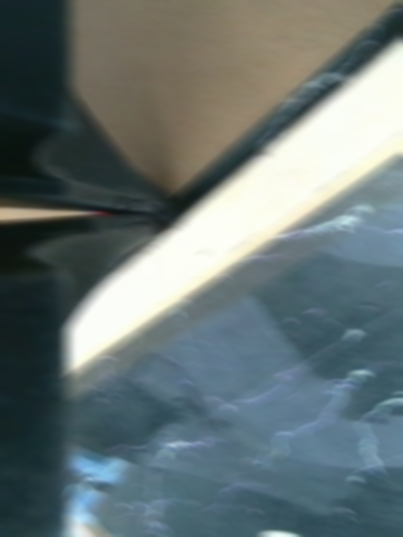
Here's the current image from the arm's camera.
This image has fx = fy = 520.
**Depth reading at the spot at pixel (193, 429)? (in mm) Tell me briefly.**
200 millimetres from the camera.

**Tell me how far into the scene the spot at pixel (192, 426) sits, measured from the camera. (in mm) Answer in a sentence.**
Its depth is about 200 millimetres.

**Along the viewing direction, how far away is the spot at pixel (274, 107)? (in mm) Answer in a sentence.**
I'd estimate 118 millimetres.

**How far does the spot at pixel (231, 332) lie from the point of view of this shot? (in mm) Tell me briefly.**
Approximately 167 millimetres.

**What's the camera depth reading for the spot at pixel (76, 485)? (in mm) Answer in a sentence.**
It's about 262 millimetres away.

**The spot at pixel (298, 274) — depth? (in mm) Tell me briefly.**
Approximately 145 millimetres.

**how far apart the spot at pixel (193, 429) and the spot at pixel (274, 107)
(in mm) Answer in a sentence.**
I'd say 129 millimetres.

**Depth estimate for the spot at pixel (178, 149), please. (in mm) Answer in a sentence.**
It's roughly 136 millimetres from the lens.

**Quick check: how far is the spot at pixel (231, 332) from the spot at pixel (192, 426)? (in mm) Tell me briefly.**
Best guess: 52 millimetres.

